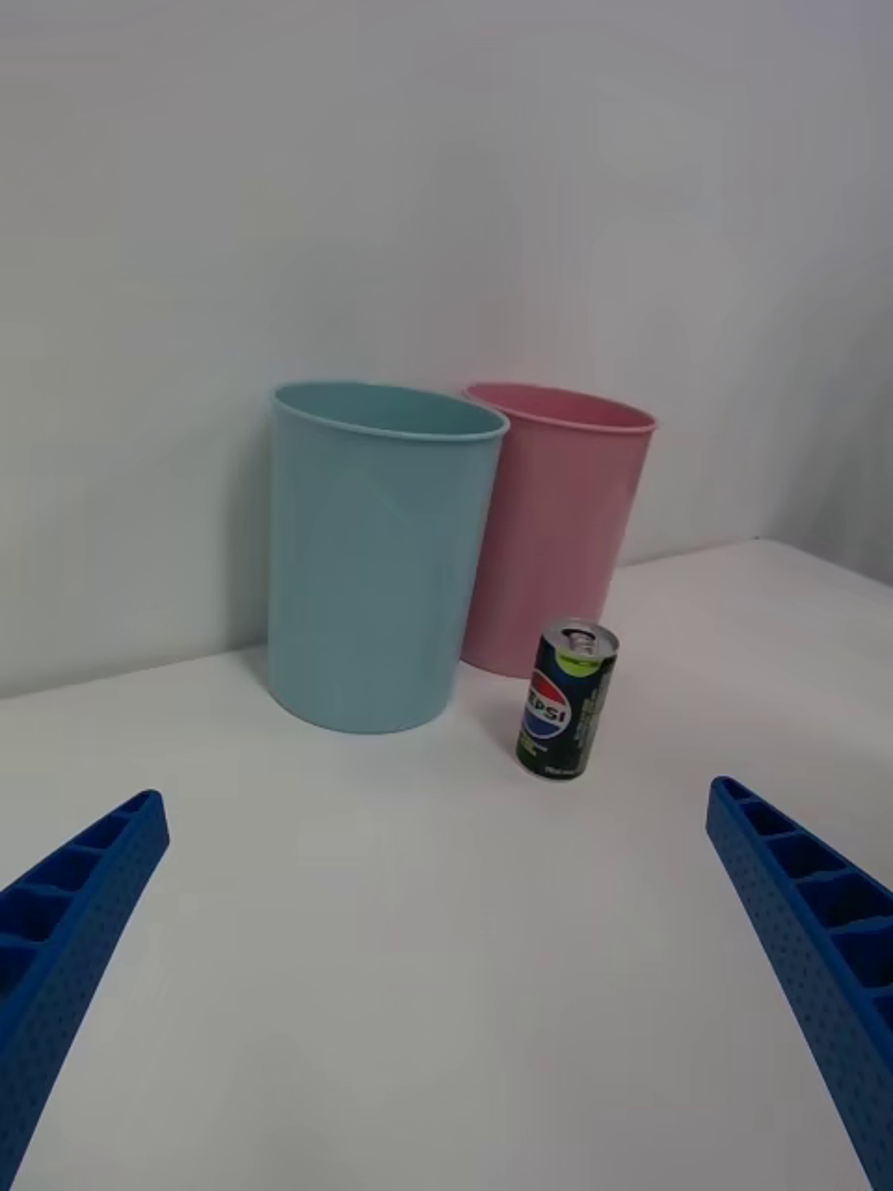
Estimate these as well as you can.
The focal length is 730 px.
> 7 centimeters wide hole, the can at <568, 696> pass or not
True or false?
true
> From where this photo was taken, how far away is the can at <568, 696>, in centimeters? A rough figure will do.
47 centimeters
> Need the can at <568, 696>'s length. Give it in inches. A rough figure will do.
4 inches
